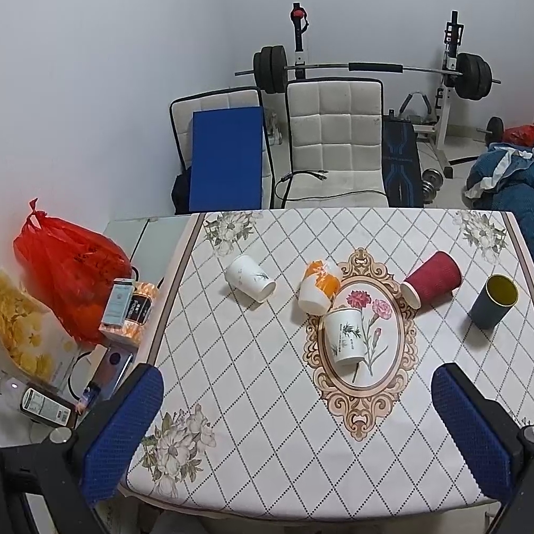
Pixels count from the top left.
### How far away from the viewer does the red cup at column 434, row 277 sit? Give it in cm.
57.7 centimeters

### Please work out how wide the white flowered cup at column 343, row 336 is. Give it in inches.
2.7 inches

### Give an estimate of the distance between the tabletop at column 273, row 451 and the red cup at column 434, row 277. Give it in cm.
42.3 centimeters

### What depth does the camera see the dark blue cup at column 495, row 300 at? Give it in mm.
492 millimeters

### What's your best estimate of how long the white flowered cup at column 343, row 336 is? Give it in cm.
9.9 centimeters

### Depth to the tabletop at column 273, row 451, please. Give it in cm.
47.7 centimeters

